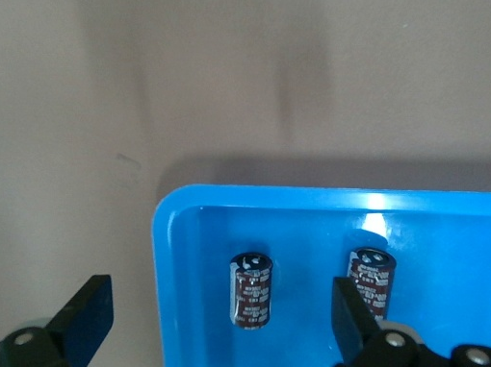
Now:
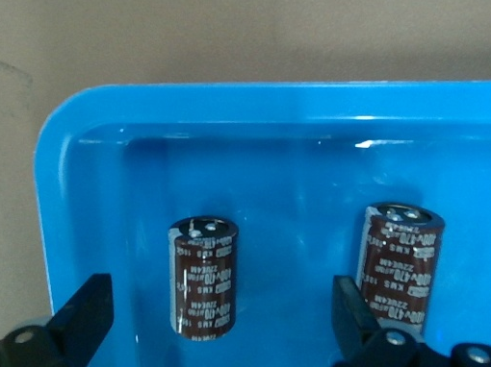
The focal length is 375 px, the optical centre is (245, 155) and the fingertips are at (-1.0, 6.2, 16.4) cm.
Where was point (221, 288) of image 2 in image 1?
[262, 298]
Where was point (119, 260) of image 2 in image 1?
[197, 280]
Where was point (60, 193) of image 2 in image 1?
[168, 245]
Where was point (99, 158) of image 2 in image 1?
[187, 220]
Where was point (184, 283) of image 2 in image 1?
[241, 296]
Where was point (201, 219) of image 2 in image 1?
[248, 255]
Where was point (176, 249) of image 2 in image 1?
[236, 276]
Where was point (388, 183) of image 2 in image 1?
[365, 236]
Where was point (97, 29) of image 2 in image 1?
[183, 137]
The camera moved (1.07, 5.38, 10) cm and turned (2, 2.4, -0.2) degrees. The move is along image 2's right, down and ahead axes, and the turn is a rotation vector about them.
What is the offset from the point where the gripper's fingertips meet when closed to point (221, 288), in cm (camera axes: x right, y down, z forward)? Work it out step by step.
Match in image 1: (262, 298)
Lens distortion: small
With the camera's turn undone = (262, 298) rotated by (-2, -2.4, 0.2) degrees = (246, 313)
Disparity in x = 246 - 221 = 25 px
Pixels from centre = 246 - 245 = 1 px
Depth = (focal length * move right - pixels from centre * move ahead) / disparity = (375 * 1.07 - 1 * 10) / 25 = (401.25 - 10) / 25 = 391.25 / 25 = 15.7 cm
Right of the camera = (x - centre x) * depth / focal length = (221 - 245) * 15.7 / 375 = -1.0 cm
Down from the camera = (y - centre y) * depth / focal length = (288 - 155) * 15.7 / 375 = 5.6 cm
From the fingertips = (right, down, depth) - fingertips = (-1.0, 5.6, 15.7) - (-1.0, 6.2, 16.4) = (0.0, -0.6, -0.7) cm
Would closing now pinch that exact spot? yes
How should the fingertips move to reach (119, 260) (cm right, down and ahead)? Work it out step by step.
Match in image 1: (197, 280)
Lens distortion: small
With the camera's turn undone = (197, 280) rotated by (-2, -2.4, 0.2) degrees = (180, 295)
Disparity in x = 180 - 119 = 61 px
Pixels from centre = 180 - 245 = -65 px
Depth = (focal length * move right - pixels from centre * move ahead) / disparity = (375 * 1.07 - (-65) * 10) / 61 = (401.25 - (-650)) / 61 = 1051.25 / 61 = 17.2 cm
Right of the camera = (x - centre x) * depth / focal length = (119 - 245) * 17.2 / 375 = -5.8 cm
Down from the camera = (y - centre y) * depth / focal length = (260 - 155) * 17.2 / 375 = 4.8 cm
From the fingertips = (right, down, depth) - fingertips = (-5.8, 4.8, 17.2) - (-1.0, 6.2, 16.4) = (-4.8, -1.4, 0.8) cm
Would closing now pinch that exact spot? maybe
